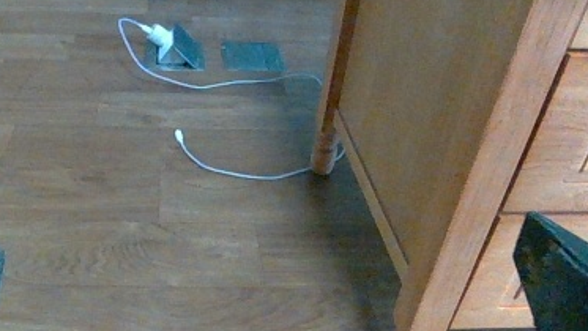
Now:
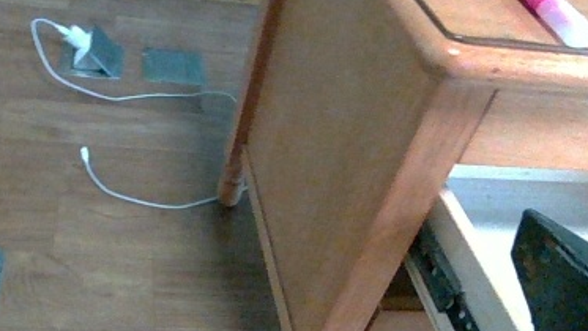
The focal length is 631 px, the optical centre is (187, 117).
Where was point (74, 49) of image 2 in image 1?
[157, 47]
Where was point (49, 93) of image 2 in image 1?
[139, 86]
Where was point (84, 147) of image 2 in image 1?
[177, 130]
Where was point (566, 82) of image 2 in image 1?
out of view
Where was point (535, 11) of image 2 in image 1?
out of view
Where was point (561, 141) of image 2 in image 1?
out of view
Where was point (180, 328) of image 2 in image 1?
[289, 283]
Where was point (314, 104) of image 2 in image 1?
[412, 38]
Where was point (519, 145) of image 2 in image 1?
out of view
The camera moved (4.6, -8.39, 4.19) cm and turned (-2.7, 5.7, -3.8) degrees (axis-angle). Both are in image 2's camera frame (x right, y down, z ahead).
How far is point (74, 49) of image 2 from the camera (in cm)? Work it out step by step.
In image 1: (157, 47)
Lens distortion: small
Without the rotation = (157, 47) rotated by (2.7, -5.7, 3.8) degrees = (99, 12)
Shift in y = 12 − 49 = -37 px
Pixels from centre = 12 − 117 = -105 px
Depth = (focal length × move down − pixels from centre × move ahead) / shift = (631 × (-8.39) − (-105) × 4.19) / (-37) = (-5294.09 − (-439.95)) / (-37) = -4854.14 / (-37) = 131.2 cm
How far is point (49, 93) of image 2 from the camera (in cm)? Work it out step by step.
In image 1: (139, 86)
Lens distortion: small
Without the rotation = (139, 86) rotated by (2.7, -5.7, 3.8) degrees = (78, 50)
Shift in y = 50 − 93 = -43 px
Pixels from centre = 50 − 117 = -67 px
Depth = (focal length × move down − pixels from centre × move ahead) / shift = (631 × (-8.39) − (-67) × 4.19) / (-43) = (-5294.09 − (-280.73)) / (-43) = -5013.36 / (-43) = 116.6 cm
